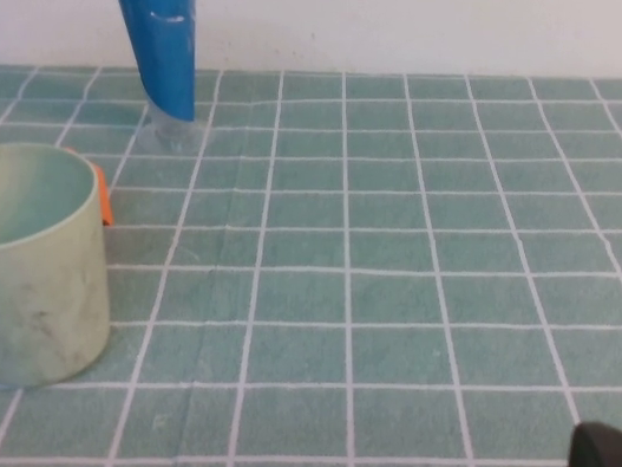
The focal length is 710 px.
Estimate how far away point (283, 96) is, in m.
0.55
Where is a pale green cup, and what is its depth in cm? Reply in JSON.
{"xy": [35, 317], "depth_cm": 28.6}
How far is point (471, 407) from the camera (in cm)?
31.5
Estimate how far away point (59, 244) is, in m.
0.27
